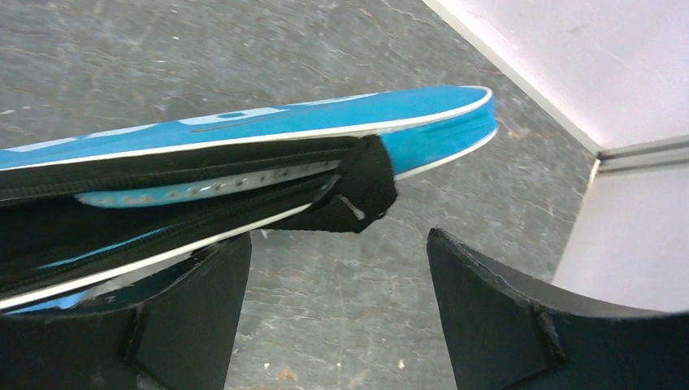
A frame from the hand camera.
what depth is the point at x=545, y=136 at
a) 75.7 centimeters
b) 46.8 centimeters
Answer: b)
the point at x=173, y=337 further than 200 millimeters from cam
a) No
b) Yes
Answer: a)
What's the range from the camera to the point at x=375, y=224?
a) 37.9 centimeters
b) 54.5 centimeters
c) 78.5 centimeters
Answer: a)
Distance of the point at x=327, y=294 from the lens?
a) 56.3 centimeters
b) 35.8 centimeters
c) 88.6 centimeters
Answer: b)
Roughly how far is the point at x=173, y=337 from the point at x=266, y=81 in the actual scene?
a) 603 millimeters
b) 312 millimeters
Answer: b)
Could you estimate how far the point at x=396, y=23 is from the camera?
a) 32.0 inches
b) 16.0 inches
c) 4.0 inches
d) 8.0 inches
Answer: b)
